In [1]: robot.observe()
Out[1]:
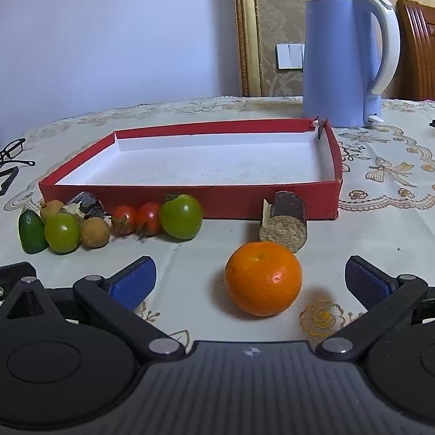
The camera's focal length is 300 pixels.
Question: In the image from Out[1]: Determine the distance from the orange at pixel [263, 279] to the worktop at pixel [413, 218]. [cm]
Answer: 15.7

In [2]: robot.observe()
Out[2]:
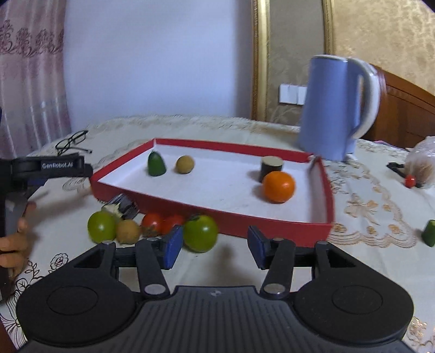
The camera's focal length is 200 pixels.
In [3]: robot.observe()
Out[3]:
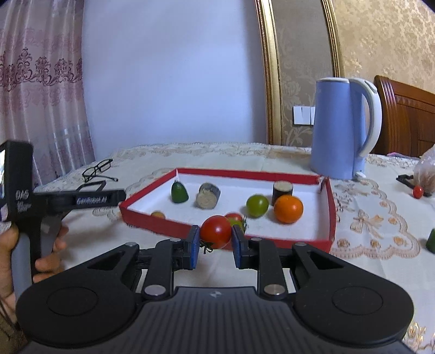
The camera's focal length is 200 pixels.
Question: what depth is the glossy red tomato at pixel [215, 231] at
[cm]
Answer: 13.2

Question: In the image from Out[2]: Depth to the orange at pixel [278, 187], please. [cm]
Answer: 24.5

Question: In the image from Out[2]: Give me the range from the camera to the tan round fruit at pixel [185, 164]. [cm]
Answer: 31.8

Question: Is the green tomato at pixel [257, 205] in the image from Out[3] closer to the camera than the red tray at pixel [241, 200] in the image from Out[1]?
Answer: Nope.

